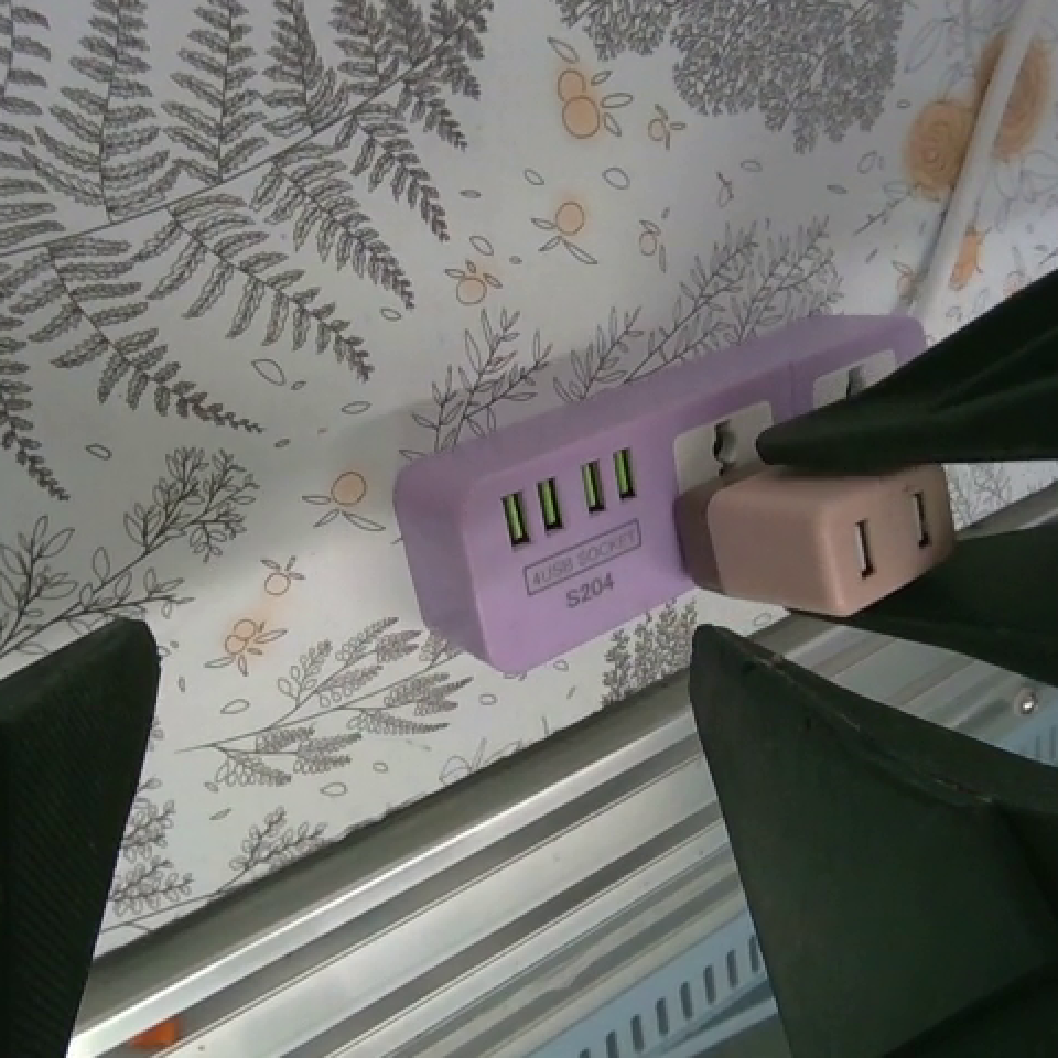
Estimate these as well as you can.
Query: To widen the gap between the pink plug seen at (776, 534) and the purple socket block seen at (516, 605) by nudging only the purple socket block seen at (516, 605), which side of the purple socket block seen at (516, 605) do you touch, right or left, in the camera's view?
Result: Right
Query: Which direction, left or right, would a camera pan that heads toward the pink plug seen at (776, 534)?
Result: Right
